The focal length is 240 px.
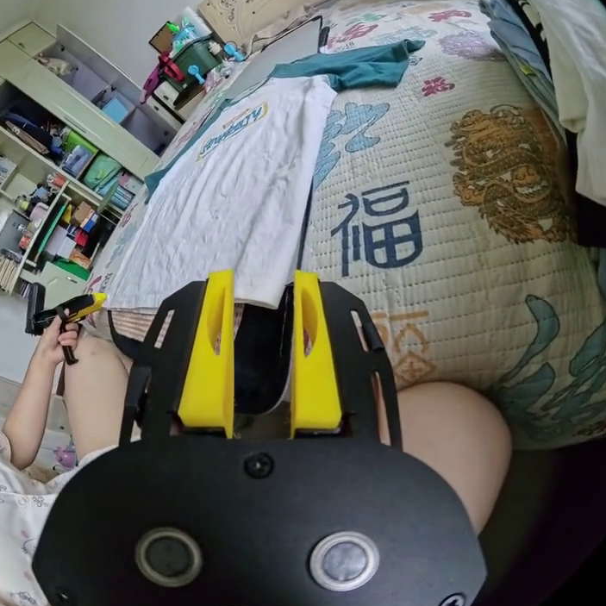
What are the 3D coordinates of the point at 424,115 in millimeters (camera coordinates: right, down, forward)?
(239, -326, 335)

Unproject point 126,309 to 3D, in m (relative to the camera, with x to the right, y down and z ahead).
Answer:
(-0.522, 0.031, 0.599)

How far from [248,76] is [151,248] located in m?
1.26

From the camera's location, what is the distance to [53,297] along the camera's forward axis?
6.926 ft

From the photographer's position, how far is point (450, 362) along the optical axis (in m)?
0.24

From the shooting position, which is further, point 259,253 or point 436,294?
point 259,253

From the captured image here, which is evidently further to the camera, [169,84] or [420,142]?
[169,84]

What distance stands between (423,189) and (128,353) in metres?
0.80

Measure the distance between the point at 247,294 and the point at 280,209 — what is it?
159 mm

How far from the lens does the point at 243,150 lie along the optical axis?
55.8 centimetres

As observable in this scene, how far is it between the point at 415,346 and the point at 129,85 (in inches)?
190.09

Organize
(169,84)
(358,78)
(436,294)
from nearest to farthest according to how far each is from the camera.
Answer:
(436,294) → (358,78) → (169,84)

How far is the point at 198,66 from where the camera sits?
1902 mm

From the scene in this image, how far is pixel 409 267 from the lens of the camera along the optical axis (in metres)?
0.28

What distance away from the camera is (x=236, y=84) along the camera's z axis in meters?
1.10

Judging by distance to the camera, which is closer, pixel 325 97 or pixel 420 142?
pixel 420 142

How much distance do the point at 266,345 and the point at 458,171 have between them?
0.37 meters

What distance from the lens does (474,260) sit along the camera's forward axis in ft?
0.80

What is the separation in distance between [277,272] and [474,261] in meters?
0.26

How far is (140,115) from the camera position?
281.5 centimetres

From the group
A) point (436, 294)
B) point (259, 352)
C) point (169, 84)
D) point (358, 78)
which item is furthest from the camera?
point (169, 84)

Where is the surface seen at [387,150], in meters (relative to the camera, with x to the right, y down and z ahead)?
(0.150, -0.245, 0.347)

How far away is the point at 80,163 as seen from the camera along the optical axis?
220.6 cm
